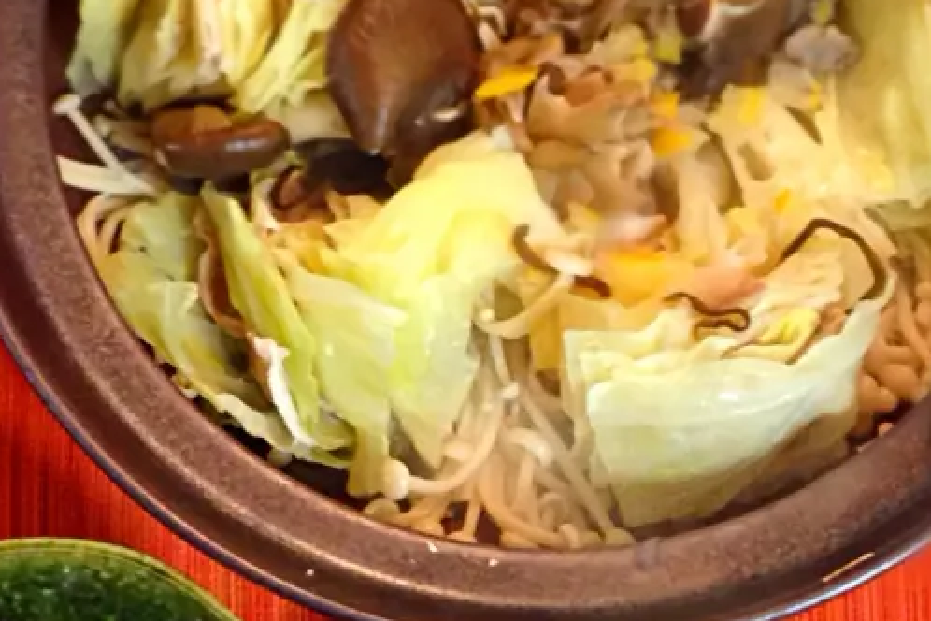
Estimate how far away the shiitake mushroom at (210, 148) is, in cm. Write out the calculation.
Edge pixels: (150, 139), (289, 145)
True span ≈ 3.1 cm
Span in pixels = √((289 - 150)² + (145 - 139)²) = 139 px
Focal length ≈ 1670 px
Depth = focal length × true span / span in pixels = 1670 × 3.1 / 139 = 37.2 cm
